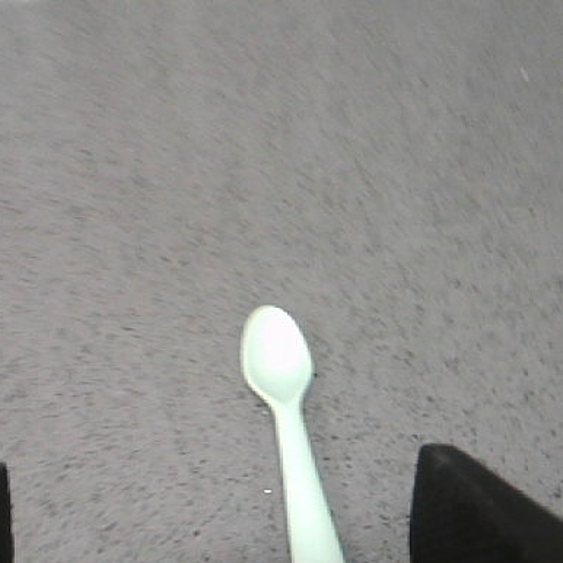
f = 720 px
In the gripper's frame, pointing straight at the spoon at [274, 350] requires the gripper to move down.
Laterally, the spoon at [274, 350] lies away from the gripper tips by 0.037 m to the right.
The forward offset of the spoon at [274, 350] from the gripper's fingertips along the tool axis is 0.223 m.
